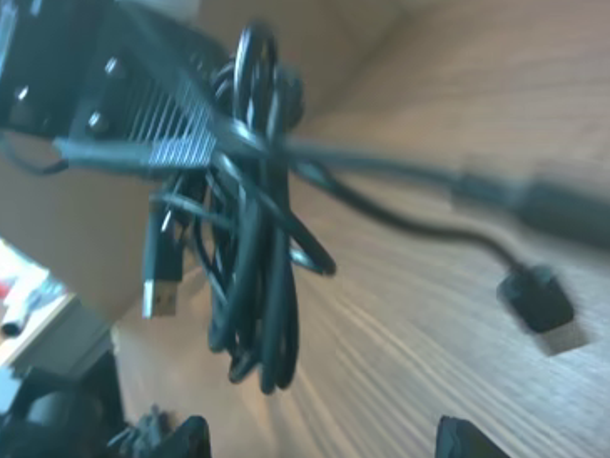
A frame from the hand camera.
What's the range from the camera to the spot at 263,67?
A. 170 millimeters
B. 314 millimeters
A
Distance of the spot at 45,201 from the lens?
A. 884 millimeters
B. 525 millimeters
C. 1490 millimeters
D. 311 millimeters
A
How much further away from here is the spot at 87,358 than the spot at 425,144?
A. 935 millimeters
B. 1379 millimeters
B
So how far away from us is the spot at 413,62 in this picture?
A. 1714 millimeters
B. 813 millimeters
B
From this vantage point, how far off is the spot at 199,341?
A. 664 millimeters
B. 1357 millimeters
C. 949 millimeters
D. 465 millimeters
A
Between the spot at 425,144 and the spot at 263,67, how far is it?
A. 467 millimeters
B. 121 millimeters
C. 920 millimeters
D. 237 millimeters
A
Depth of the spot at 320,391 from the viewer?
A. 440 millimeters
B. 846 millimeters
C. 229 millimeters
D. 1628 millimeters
A
